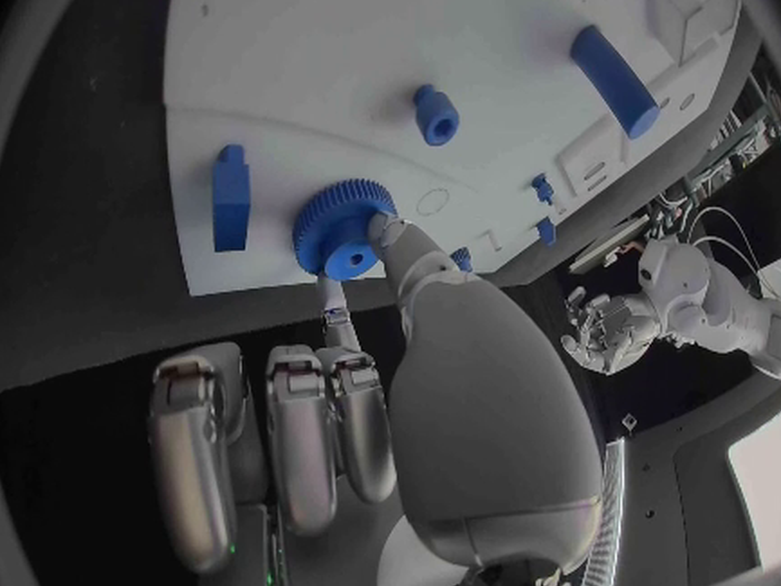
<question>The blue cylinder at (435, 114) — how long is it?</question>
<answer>0.02 m.</answer>
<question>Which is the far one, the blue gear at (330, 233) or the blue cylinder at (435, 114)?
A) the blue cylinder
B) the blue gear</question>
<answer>B)</answer>
